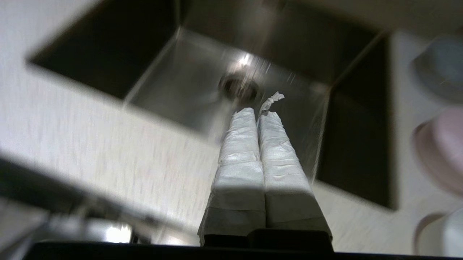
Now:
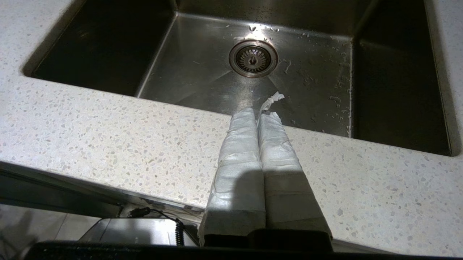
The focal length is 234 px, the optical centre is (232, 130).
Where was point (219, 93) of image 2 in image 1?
[204, 115]
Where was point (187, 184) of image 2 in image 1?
[170, 196]
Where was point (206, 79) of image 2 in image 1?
[194, 100]
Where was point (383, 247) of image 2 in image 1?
out of view
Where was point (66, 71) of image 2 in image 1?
[65, 66]
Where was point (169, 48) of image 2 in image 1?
[165, 63]
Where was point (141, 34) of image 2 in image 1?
[142, 45]
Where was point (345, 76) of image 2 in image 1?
[318, 124]
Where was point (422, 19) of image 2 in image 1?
[384, 94]
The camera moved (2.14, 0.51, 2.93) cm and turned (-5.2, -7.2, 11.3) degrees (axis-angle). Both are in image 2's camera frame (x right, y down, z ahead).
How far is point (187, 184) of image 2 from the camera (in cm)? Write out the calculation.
Match in image 1: (170, 196)
Lens distortion: small
With the camera's turn undone = (170, 196) rotated by (5.2, 7.2, -11.3) degrees = (213, 180)
Disparity in x = 213 - 187 = 26 px
Pixels from centre = 213 - 232 = -19 px
Depth = (focal length * move right - pixels from centre * move ahead) / disparity = (234 * 2.14 - (-19) * 2.93) / 26 = (500.76 - (-55.67)) / 26 = 556.43 / 26 = 21.4 cm
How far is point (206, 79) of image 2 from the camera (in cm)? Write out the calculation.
Match in image 1: (194, 100)
Lens distortion: small
With the camera's turn undone = (194, 100) rotated by (5.2, 7.2, -11.3) degrees = (216, 84)
Disparity in x = 216 - 206 = 10 px
Pixels from centre = 216 - 232 = -16 px
Depth = (focal length * move right - pixels from centre * move ahead) / disparity = (234 * 2.14 - (-16) * 2.93) / 10 = (500.76 - (-46.88)) / 10 = 547.64 / 10 = 54.8 cm
